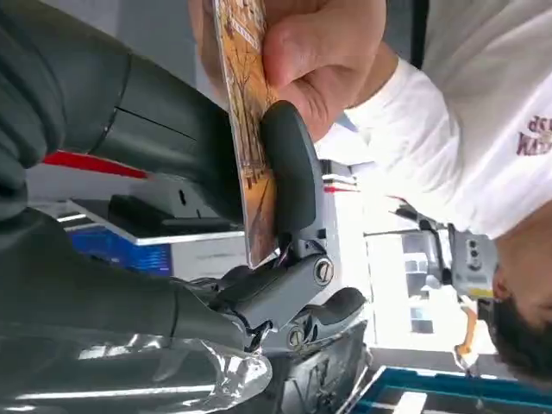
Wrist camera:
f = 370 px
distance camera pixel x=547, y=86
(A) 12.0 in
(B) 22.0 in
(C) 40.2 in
B
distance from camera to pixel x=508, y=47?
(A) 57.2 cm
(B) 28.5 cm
A
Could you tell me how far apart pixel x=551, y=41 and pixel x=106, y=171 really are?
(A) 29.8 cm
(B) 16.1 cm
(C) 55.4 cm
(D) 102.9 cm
D
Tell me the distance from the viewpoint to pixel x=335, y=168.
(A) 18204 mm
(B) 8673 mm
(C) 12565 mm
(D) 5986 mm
D
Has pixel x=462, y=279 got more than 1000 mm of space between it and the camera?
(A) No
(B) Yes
B
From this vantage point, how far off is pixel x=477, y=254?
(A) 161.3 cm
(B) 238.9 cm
A
